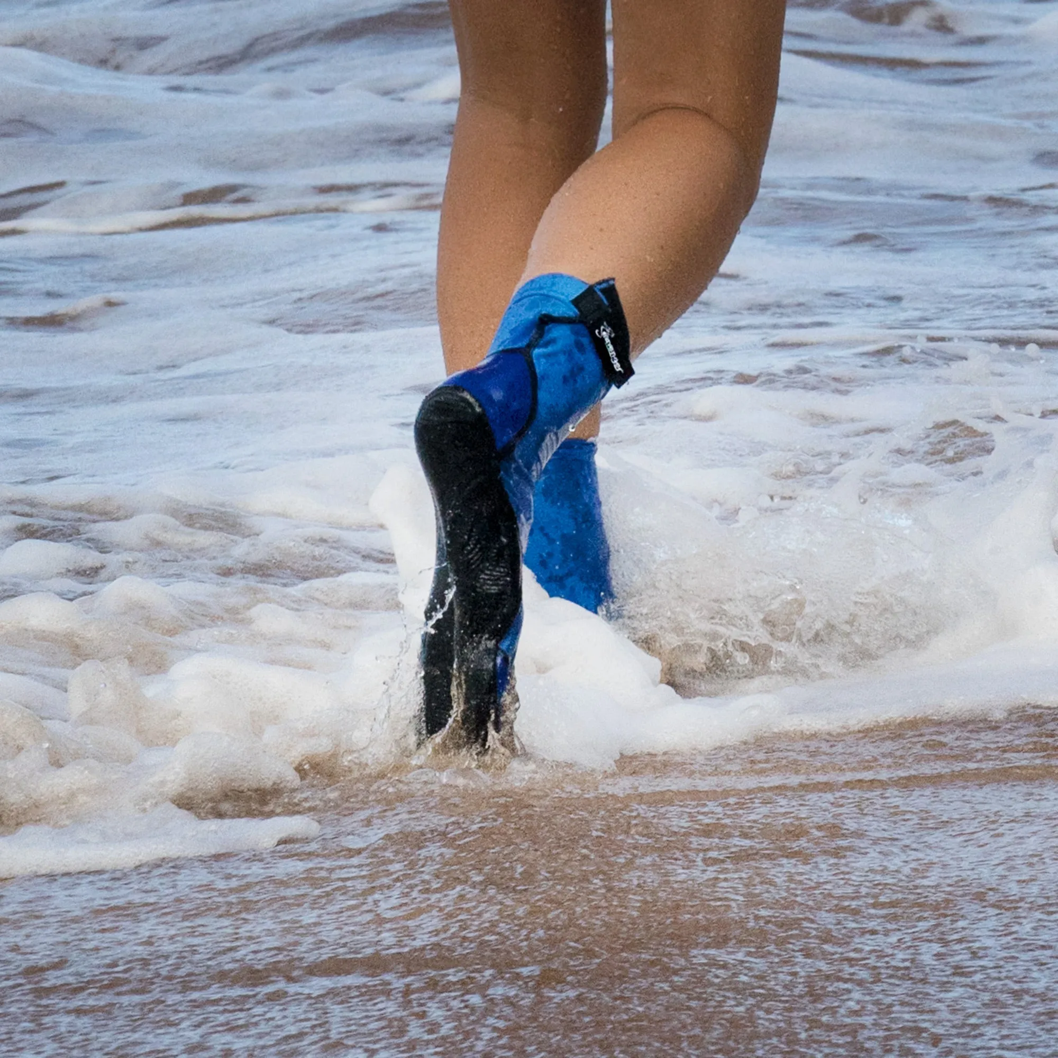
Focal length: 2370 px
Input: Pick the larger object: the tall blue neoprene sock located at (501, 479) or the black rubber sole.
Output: the tall blue neoprene sock
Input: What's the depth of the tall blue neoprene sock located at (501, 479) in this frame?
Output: 159 cm
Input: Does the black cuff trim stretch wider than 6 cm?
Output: nope
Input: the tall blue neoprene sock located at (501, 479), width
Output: 8 cm
